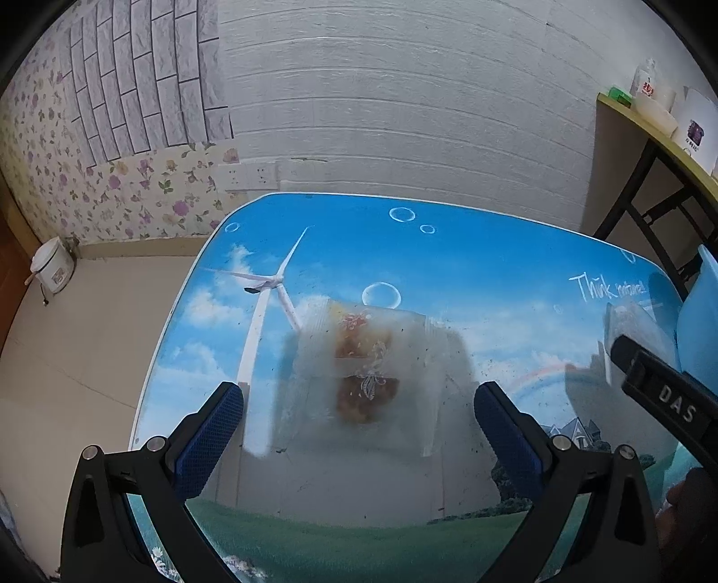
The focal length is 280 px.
Seen from the camera, the spot at pixel [135, 179] lies at a depth of 61.5 cm.
Seen from the camera, the spot at pixel [387, 513] lies at a depth of 8.7 cm.
Seen from the camera, the spot at pixel [125, 360] lies at a depth of 66.8 cm.
Seen from the camera, the spot at pixel [318, 418] lies at a depth of 11.1 cm.
